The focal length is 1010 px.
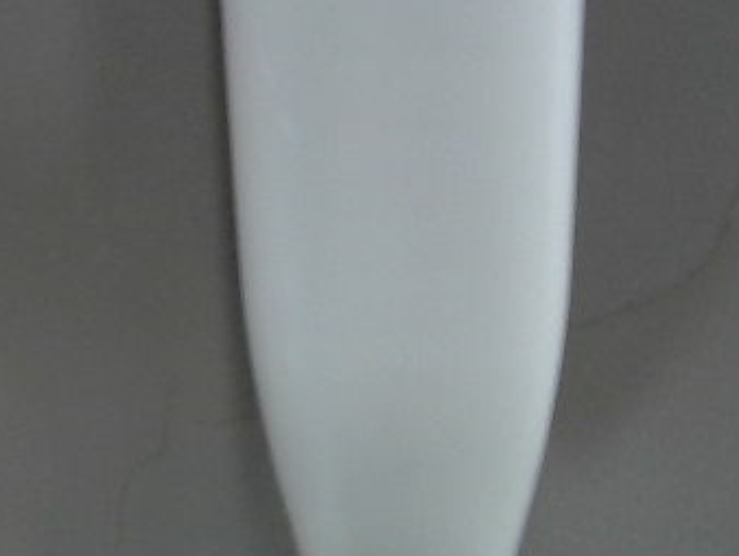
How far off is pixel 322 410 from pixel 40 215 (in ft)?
0.21

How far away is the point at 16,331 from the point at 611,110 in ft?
0.37

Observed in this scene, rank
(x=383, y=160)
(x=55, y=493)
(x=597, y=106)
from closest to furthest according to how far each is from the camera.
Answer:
(x=383, y=160) < (x=597, y=106) < (x=55, y=493)

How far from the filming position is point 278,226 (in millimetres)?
156

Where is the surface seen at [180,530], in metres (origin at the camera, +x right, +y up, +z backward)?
(-0.037, -0.050, -0.197)

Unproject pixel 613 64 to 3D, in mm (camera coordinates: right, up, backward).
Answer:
(41, 36, -173)

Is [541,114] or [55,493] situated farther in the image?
[55,493]

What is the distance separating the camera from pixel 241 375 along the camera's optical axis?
188mm

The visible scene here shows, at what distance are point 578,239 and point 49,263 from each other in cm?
9.5

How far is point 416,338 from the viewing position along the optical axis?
155 millimetres

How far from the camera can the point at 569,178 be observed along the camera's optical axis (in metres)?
0.17

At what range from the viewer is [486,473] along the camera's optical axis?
0.528 ft

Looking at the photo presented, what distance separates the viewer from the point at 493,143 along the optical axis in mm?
153

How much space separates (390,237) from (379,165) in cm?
1.1

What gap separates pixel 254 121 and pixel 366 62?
0.02m

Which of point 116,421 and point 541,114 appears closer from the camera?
point 541,114

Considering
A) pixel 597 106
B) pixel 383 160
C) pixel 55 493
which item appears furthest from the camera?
pixel 55 493

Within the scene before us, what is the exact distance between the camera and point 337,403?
0.16 m

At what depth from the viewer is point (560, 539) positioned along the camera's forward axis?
198 mm

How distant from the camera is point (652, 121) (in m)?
0.18

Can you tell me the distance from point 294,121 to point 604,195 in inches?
2.35

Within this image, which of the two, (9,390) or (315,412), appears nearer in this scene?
(315,412)

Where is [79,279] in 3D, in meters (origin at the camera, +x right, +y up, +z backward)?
(-0.053, 0.000, -0.182)
